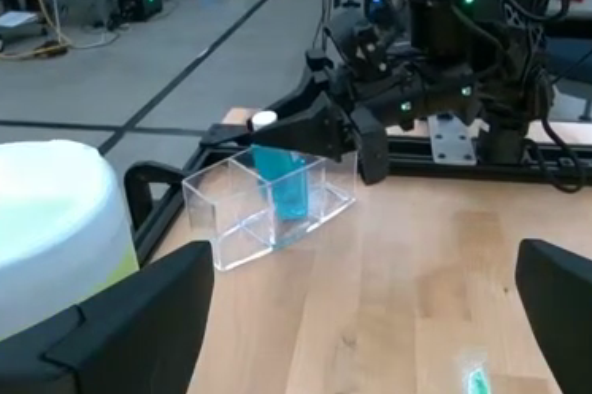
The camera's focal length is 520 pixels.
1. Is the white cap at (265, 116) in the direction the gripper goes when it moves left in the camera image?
Yes
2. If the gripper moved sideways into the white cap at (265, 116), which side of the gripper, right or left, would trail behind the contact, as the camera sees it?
Right
